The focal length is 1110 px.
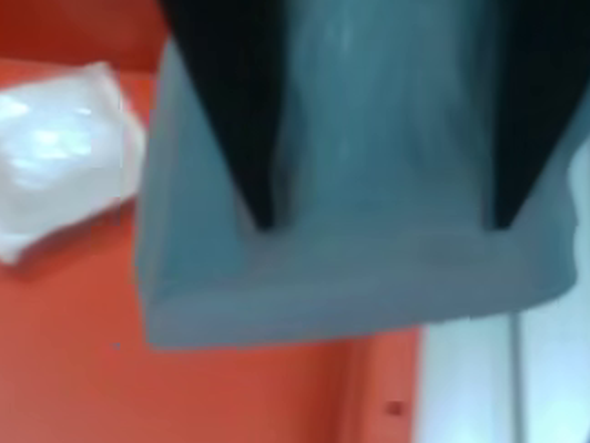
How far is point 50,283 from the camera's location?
41.2 centimetres

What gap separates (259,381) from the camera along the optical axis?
0.393 metres

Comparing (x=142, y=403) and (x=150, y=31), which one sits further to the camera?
(x=150, y=31)

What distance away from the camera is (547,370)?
1.312ft

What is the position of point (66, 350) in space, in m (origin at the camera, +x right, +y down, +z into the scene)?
(-0.081, 0.046, 0.398)

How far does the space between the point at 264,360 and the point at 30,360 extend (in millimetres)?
82

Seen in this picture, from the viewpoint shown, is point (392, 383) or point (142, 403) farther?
point (142, 403)

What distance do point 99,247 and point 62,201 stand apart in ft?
0.074

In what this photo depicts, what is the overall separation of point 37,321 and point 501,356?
0.168 metres

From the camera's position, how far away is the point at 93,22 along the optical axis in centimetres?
45.0

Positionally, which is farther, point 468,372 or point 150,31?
point 150,31

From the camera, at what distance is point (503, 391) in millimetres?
395

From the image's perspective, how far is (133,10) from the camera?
44.2cm

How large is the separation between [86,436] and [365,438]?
121mm

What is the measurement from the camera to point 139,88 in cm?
46.6

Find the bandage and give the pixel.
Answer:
(354, 237)

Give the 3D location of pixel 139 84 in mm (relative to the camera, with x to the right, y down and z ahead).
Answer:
(-64, -57, 466)

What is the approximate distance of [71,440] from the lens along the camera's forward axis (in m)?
0.379
